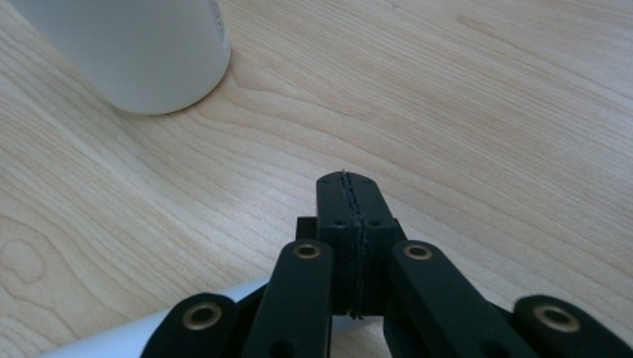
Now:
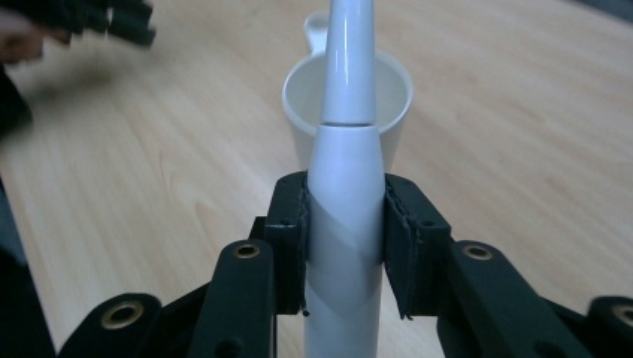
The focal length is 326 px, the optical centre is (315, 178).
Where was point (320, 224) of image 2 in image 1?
moved
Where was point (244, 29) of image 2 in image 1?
out of view
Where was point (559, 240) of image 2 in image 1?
[484, 88]
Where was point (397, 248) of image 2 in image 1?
on the gripper
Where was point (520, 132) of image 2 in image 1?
out of view
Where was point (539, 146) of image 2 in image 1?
out of view
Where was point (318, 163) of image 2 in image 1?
moved
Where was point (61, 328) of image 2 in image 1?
out of view
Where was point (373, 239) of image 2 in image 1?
moved
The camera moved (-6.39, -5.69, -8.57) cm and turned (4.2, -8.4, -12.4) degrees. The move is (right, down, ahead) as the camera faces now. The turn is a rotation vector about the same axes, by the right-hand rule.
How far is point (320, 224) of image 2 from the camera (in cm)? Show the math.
In image 1: it moved, so can't triangulate
Depth ≈ 8.9 cm
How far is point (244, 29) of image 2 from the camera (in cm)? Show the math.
In image 1: out of view, so can't triangulate
Depth ≈ 39.9 cm
